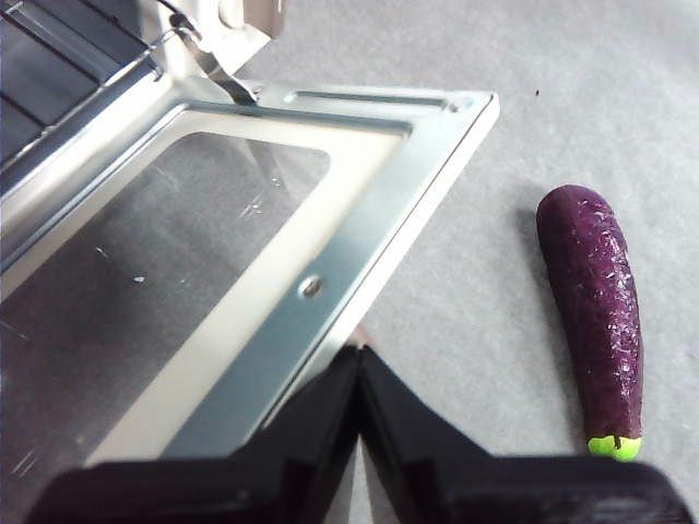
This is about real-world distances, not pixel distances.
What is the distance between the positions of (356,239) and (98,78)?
18.2cm

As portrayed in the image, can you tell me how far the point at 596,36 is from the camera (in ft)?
1.300

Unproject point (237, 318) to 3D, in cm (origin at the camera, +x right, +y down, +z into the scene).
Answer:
(-3.5, 1.6, 14.4)

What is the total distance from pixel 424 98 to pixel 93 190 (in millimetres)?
171

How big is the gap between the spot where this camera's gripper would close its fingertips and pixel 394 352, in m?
0.146

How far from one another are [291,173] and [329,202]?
70 mm

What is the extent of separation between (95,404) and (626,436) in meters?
0.256

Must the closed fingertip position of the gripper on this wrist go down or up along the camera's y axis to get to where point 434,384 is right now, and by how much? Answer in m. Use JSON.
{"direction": "down", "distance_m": 0.036}

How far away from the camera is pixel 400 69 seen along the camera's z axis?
33.4cm

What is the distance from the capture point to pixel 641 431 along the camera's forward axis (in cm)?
28.8

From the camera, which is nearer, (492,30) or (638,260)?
(638,260)

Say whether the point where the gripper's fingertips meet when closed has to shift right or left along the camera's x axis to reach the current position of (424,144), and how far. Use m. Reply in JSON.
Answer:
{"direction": "right", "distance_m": 0.020}

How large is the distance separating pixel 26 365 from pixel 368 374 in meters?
0.186

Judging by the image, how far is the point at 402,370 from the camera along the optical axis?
26.4 cm

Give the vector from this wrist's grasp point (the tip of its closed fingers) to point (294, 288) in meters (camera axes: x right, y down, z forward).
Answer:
(-0.019, -0.022, 0.014)

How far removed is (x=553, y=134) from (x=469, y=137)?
0.757 feet

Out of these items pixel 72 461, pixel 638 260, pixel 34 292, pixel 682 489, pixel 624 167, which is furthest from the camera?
pixel 624 167

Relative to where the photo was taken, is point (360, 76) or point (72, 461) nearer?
point (72, 461)

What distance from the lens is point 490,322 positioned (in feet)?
0.941

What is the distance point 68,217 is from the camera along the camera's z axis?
9.45 inches

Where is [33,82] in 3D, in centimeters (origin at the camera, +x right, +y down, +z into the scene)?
(-15.4, -8.6, 23.5)

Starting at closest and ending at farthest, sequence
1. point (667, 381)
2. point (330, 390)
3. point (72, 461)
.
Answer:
point (330, 390) → point (72, 461) → point (667, 381)

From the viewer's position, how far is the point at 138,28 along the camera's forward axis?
0.784 feet

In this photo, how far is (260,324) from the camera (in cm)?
13.5

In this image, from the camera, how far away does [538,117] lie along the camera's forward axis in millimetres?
351

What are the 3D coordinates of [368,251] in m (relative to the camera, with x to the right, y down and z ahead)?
(0.003, -0.003, 0.131)

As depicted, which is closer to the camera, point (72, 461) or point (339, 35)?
point (72, 461)
